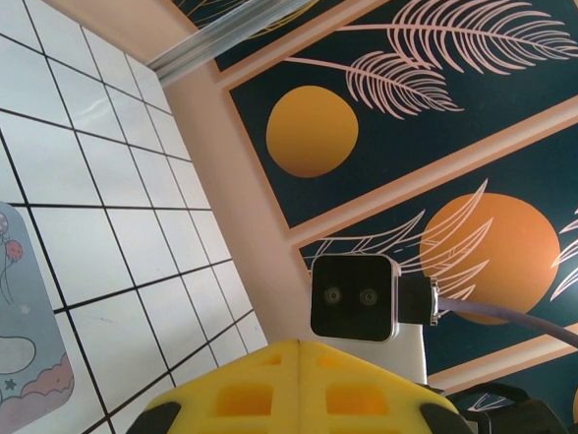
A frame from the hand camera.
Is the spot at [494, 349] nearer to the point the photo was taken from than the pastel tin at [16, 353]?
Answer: no
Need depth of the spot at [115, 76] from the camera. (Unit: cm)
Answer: I'd estimate 60.6 centimetres.
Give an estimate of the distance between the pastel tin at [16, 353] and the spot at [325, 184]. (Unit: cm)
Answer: ~59.1 centimetres
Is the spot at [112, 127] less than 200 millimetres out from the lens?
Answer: no
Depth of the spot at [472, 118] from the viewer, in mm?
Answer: 678 millimetres.
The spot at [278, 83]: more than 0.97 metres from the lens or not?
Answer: no
